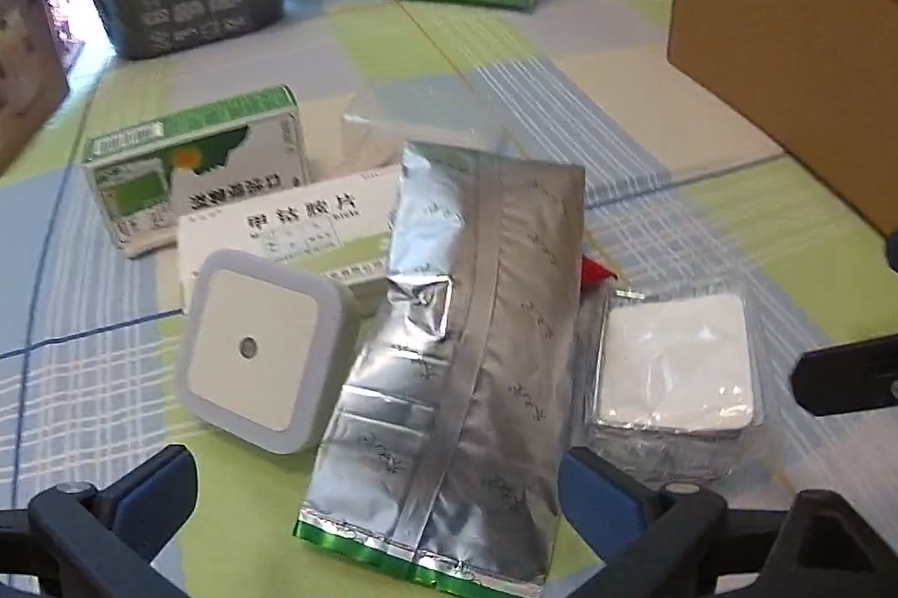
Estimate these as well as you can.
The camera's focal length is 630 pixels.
Quick check: width of the silver foil pouch at column 459, row 356? Reply in plain English.
I'd say 7.3 cm.
What distance separates the wrapped white pack at column 675, row 364 from the camera? Reply in plain English.
Around 20.5 cm.
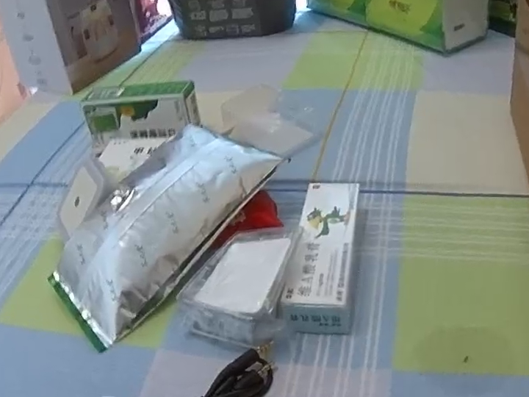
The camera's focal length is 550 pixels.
What distance separates the foil pouch at column 163, row 231 from the camera? Reply in plain English.
Around 36.3 cm.
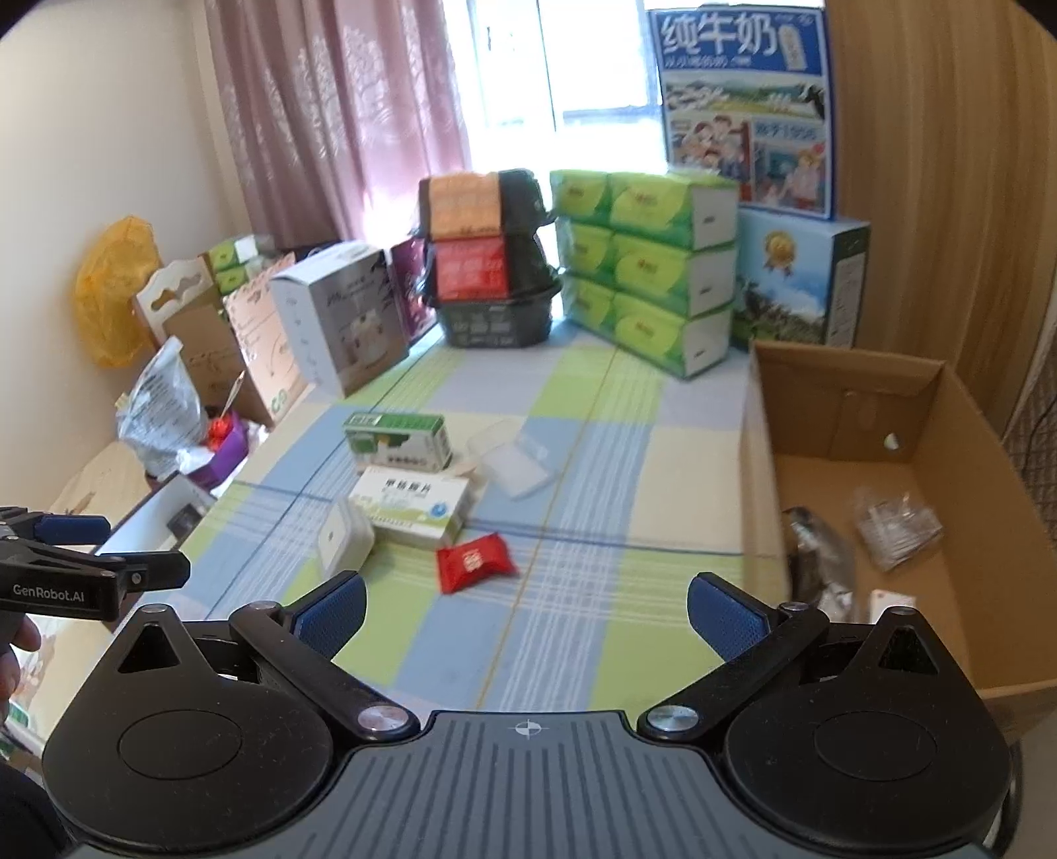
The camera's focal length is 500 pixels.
What distance separates the cardboard box at column 939, row 410 from the camera? Reply in plain English.
Around 35.8 cm.
